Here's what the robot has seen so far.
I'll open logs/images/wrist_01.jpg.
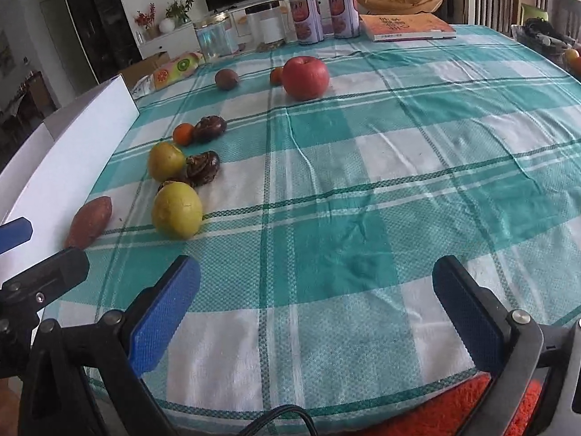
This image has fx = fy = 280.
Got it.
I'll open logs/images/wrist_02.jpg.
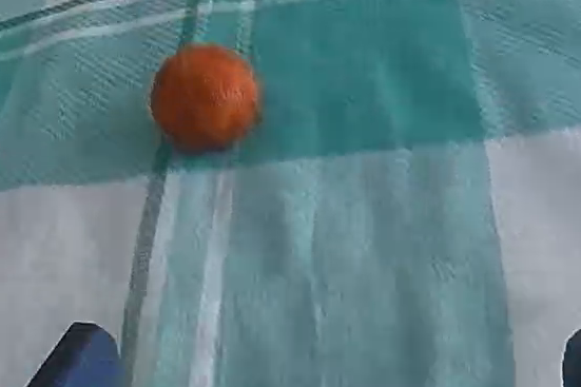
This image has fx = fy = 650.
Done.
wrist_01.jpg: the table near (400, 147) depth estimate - 11 in
